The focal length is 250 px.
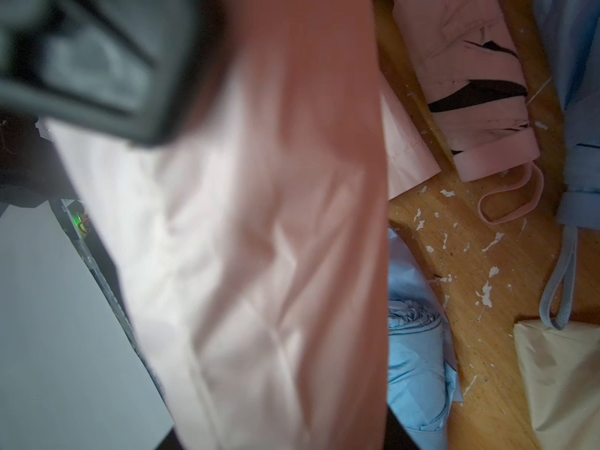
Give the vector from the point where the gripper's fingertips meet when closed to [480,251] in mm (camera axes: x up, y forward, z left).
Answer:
(27, 134, -162)

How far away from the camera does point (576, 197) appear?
19.5 centimetres

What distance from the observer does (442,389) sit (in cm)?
19.4

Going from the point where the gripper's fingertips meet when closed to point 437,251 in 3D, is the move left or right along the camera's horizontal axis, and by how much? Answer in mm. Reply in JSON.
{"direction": "right", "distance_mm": 130}

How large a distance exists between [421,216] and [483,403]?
159mm

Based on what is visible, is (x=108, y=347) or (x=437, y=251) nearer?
(x=437, y=251)

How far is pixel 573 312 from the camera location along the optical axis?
0.698 feet

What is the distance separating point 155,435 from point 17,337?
306 mm

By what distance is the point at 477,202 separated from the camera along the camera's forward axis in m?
0.225

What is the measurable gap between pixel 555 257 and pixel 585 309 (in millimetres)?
42

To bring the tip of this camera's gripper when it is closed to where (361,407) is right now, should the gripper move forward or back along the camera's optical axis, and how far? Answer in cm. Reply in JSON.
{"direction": "back", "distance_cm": 4.0}

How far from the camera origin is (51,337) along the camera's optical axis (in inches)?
14.95

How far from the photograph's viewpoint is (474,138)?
20.6 cm

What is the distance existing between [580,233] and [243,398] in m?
0.284

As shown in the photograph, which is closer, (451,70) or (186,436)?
(186,436)

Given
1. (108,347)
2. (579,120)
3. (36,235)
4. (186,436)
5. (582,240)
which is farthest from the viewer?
(36,235)

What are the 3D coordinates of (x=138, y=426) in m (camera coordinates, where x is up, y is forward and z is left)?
(-0.253, 0.334, 0.219)

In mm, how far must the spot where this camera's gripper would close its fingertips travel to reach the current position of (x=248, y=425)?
50

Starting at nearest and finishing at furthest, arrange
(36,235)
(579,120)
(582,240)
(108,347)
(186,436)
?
(186,436), (579,120), (582,240), (108,347), (36,235)

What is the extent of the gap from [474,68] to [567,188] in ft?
0.369

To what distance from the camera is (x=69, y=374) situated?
0.370 m

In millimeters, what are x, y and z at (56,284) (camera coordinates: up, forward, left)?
(-87, 374, 380)

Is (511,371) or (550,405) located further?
(511,371)

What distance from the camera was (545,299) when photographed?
20.9 centimetres

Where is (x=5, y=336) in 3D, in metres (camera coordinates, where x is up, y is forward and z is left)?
(-0.181, 0.412, 0.510)

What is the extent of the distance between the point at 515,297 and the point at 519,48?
0.199 metres

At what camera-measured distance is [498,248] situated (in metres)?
0.227
